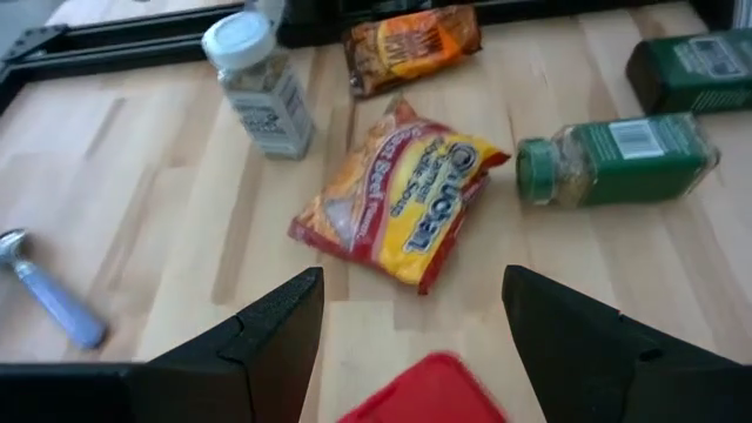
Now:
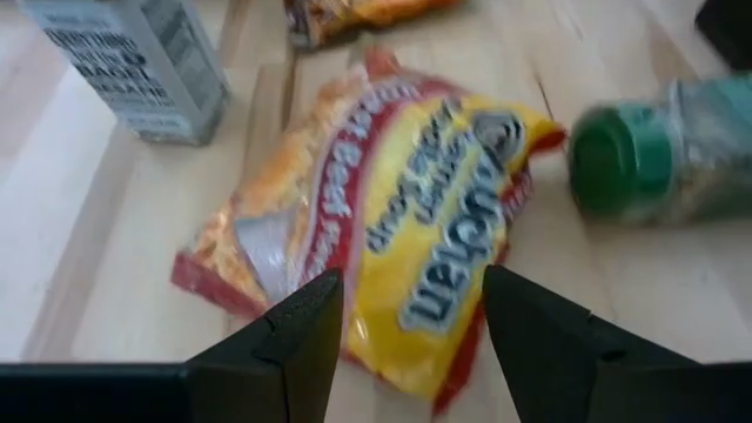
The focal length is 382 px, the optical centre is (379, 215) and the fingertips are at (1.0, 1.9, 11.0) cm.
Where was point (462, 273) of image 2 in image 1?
[435, 226]
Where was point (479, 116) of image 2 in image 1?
[453, 146]
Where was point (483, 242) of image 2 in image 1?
[448, 212]
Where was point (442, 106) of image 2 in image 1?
[433, 142]
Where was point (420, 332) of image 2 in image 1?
[413, 253]
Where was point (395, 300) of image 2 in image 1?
[402, 239]
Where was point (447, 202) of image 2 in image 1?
[431, 192]
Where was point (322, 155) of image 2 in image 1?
[369, 167]
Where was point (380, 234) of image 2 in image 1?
[396, 208]
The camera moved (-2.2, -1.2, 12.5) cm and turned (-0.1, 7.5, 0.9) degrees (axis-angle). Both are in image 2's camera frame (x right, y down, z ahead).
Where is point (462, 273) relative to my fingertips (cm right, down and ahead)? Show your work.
Match in image 1: (435, 226)
Lens distortion: small
Without the rotation = (435, 226) rotated by (0.1, -7.5, -0.9) degrees = (385, 225)
Disparity in x = 385 − 462 = -77 px
Pixels from centre = 385 − 379 = 6 px
Depth = (focal length × move right − pixels from centre × move ahead) ÷ disparity = (382 × (-2.2) − 6 × 12.5) ÷ (-77) = (-840.4 − 75) ÷ (-77) = -915.4 ÷ (-77) = 11.9 cm
Right of the camera = (x − centre x) × depth ÷ focal length = (462 − 379) × 11.9 ÷ 382 = 2.6 cm
Down from the camera = (y − centre y) × depth ÷ focal length = (273 − 215) × 11.9 ÷ 382 = 1.8 cm
Offset = (right, down, depth) − fingertips = (2.6, 1.8, 11.9) − (1.0, 1.9, 11.0) = (1.6, -0.1, 0.9) cm
Is that point where the fingertips would close? maybe
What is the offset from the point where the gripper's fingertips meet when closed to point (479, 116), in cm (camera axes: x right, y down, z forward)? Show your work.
Match in image 1: (453, 146)
Lens distortion: small
Without the rotation = (453, 146) rotated by (0.1, -7.5, -0.9) degrees = (401, 146)
Disparity in x = 401 − 479 = -78 px
Pixels from centre = 401 − 379 = 22 px
Depth = (focal length × move right − pixels from centre × move ahead) ÷ disparity = (382 × (-2.2) − 22 × 12.5) ÷ (-78) = (-840.4 − 275) ÷ (-78) = -1115.4 ÷ (-78) = 14.3 cm
Right of the camera = (x − centre x) × depth ÷ focal length = (479 − 379) × 14.3 ÷ 382 = 3.7 cm
Down from the camera = (y − centre y) × depth ÷ focal length = (116 − 215) × 14.3 ÷ 382 = -3.7 cm
Offset = (right, down, depth) − fingertips = (3.7, -3.7, 14.3) − (1.0, 1.9, 11.0) = (2.7, -5.6, 3.3) cm
Is that point where the fingertips would close? no
